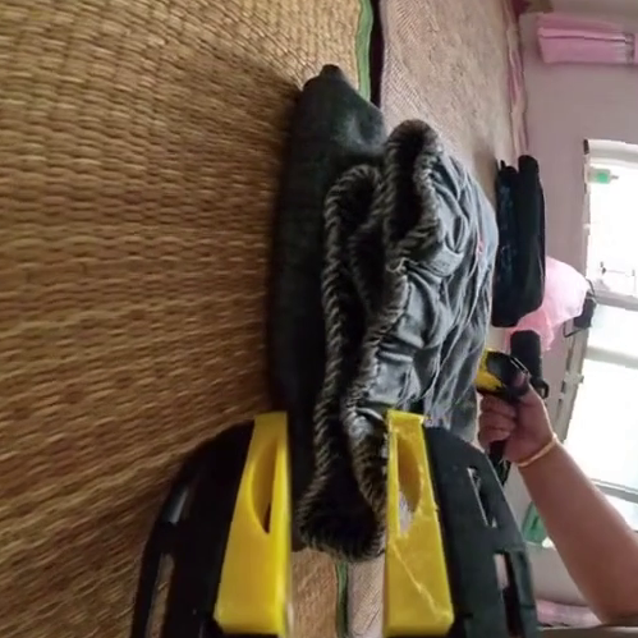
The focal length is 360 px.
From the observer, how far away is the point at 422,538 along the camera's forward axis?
0.066m

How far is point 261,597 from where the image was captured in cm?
5.5

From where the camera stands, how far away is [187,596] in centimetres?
5.6

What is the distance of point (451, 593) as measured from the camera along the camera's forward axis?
53 mm

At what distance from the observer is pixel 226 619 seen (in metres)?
0.051

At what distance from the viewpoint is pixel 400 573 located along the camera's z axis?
0.193ft

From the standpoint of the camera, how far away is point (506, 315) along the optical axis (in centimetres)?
70.0
